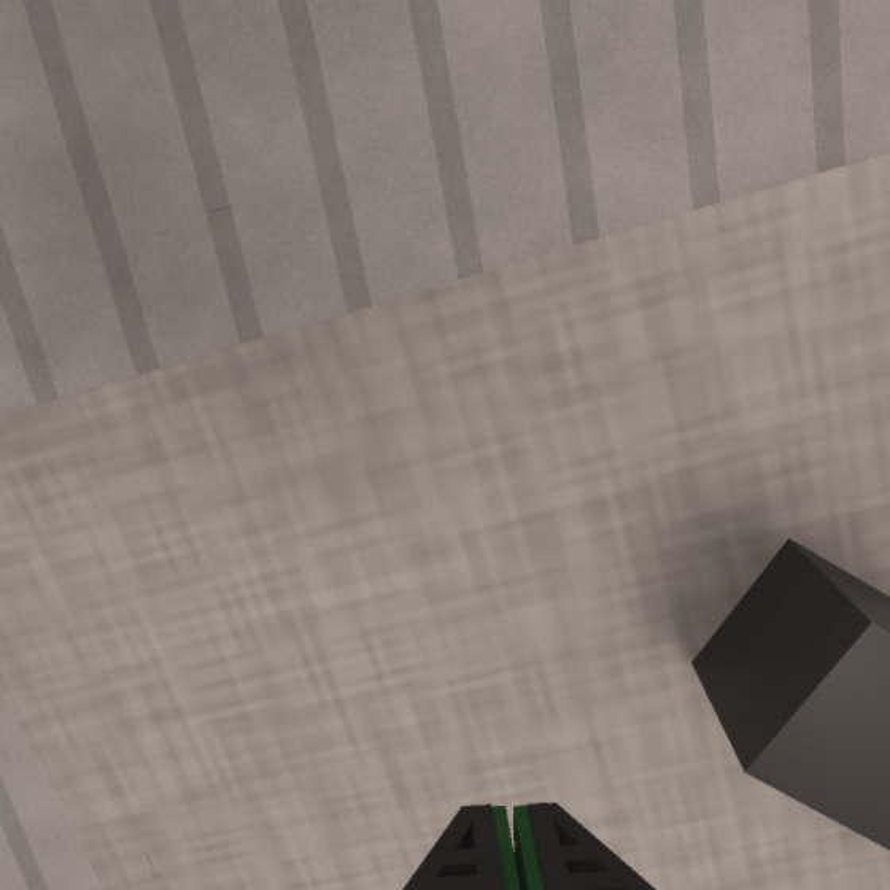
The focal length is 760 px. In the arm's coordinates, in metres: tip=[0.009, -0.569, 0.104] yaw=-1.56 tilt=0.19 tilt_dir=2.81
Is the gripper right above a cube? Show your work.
Cube: pixel (808, 688)
Going straight down, the gripper lands at: (497, 608)
Gap right in the picture ≈ 0.055 m
Gap up in the picture ≈ 0.003 m
Picture right, in the arm's axes = (cos(yaw), sin(yaw)) = (cos(-1.56), sin(-1.56)) = (0.011, -1.000)
Picture up, in the arm's axes = (-sin(yaw), cos(yaw)) = (1.000, 0.011)
Move = gap right × picture right + gap up × picture up = 0.055 × (0.011, -1.000) + 0.003 × (1.000, 0.011) = (0.004, -0.055) m
New position = tip + move = (0.009, -0.569) + (0.004, -0.055) = (0.013, -0.624) m
Length of the move = √(0.004² + (-0.055)²) = 0.055 m
Lined up (within 0.02 m)? 0.055 ≥ 0.02, so no
